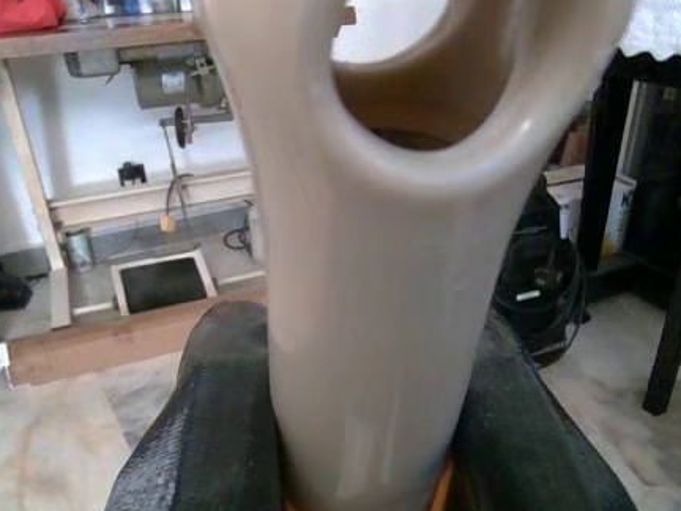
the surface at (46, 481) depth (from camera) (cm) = 109
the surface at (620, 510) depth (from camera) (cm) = 6
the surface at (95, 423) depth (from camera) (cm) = 122
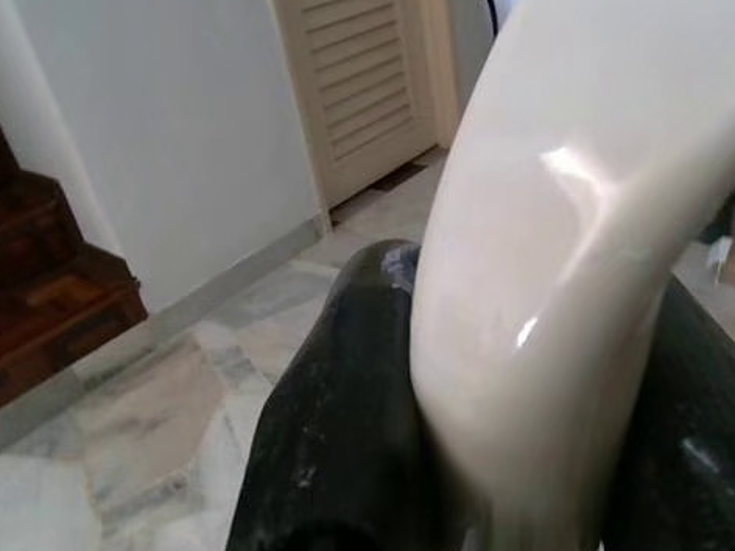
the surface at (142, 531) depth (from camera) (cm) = 102
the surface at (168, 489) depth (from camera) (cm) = 108
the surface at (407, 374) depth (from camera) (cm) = 6
